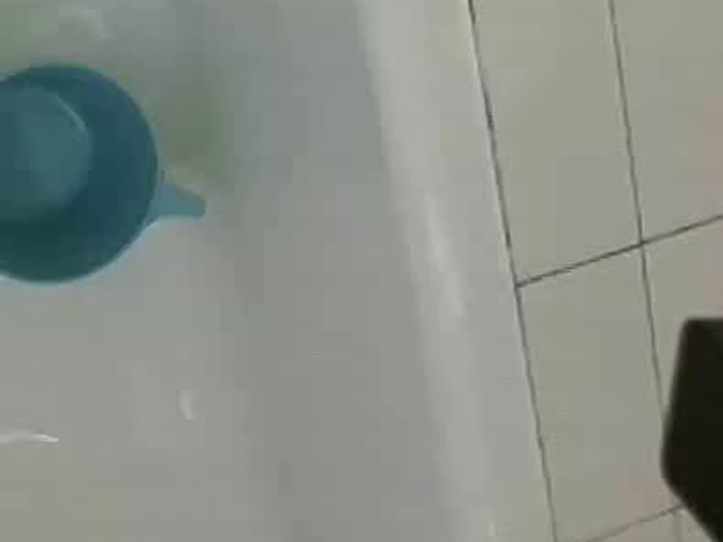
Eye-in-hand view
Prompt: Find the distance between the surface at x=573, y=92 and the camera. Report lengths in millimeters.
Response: About 520 mm.

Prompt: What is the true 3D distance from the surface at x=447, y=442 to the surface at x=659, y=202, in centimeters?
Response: About 12.2 cm.

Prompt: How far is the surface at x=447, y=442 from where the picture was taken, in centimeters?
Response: About 53.1 cm.

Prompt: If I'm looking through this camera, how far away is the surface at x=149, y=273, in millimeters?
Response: About 640 mm.

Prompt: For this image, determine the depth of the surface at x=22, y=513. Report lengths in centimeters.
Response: About 64.7 cm.

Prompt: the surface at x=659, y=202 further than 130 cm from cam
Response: No.

